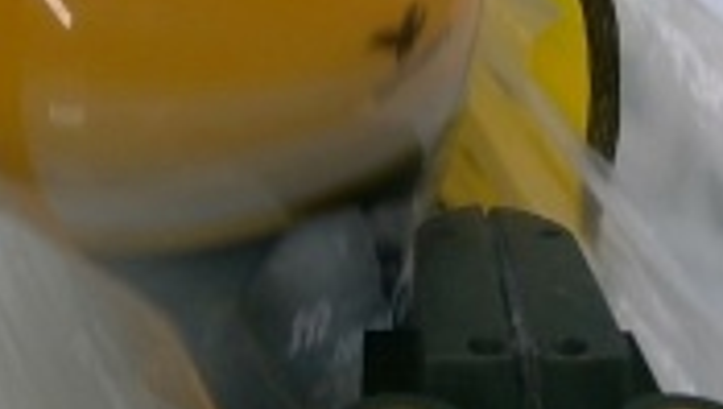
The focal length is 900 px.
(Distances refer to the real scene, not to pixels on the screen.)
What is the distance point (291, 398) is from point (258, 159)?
0.103ft

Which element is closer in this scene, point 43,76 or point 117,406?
point 43,76

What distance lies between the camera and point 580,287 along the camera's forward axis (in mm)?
91

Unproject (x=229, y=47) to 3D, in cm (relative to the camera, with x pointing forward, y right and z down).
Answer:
(7.3, -1.1, -1.3)

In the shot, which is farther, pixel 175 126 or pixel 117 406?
pixel 117 406

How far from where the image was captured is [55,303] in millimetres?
210

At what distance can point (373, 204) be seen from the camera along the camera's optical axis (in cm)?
8.3

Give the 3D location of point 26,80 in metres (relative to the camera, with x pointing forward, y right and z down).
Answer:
(0.074, -0.027, -0.010)

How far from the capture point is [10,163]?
0.257 ft

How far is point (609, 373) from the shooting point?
3.10 inches

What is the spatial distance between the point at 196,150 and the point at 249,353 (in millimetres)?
23

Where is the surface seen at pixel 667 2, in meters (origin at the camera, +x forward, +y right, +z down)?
(0.250, 0.086, -0.057)

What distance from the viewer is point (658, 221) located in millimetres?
211

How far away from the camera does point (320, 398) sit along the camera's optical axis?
0.099 meters

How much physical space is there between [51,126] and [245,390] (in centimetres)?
3.6

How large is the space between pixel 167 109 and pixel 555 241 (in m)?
0.052

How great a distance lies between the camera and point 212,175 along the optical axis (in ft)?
0.259

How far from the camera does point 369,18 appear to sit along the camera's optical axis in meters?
0.075

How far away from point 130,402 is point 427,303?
124mm
